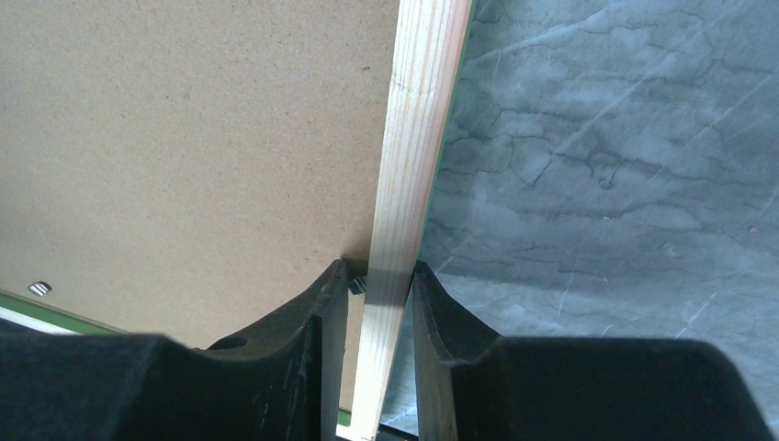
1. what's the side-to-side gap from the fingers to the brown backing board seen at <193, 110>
5.9cm left.
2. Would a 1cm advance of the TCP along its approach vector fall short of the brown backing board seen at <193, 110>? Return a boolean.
True
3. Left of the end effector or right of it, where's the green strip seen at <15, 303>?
Left.
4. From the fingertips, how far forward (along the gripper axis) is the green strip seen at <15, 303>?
3.4cm.
